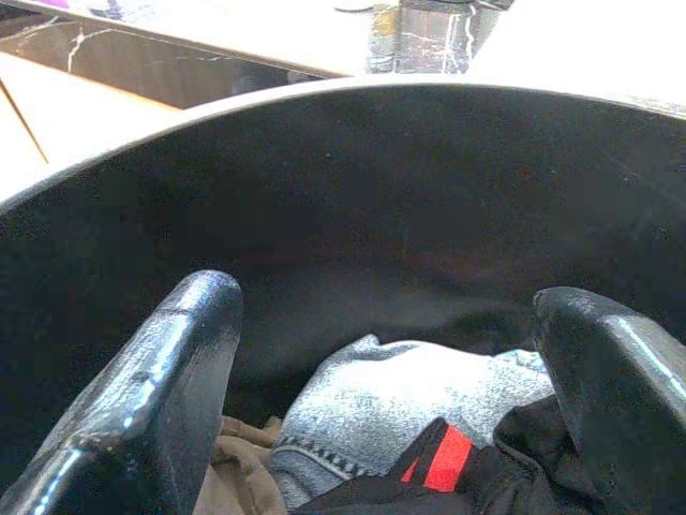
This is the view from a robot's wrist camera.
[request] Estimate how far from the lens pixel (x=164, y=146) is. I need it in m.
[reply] 0.155
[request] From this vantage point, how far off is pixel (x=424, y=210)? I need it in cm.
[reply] 21.8
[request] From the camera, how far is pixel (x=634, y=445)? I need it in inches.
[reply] 2.6
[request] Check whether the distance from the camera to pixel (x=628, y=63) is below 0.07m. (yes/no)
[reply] no
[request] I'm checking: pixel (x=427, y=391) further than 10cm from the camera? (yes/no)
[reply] yes
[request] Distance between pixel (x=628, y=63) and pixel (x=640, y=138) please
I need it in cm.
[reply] 3.0
